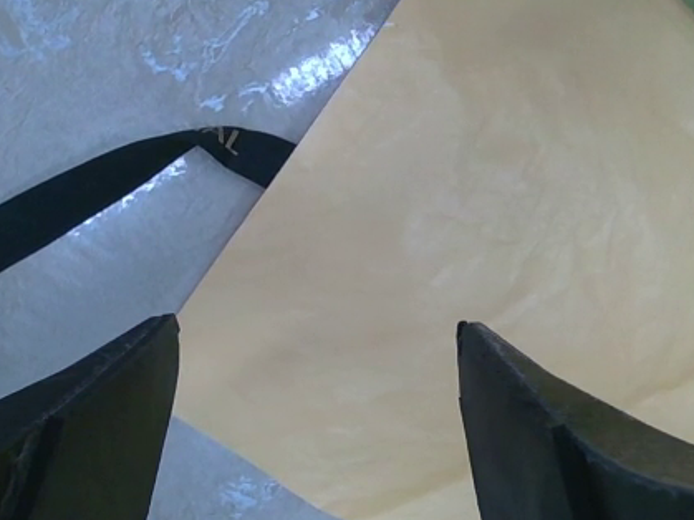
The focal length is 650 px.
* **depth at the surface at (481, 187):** 10.9 in.
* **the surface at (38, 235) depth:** 10.3 in.
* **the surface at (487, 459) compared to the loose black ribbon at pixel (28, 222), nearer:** The surface at (487, 459).
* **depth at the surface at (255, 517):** 11.5 in.
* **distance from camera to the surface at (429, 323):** 11.2 in.
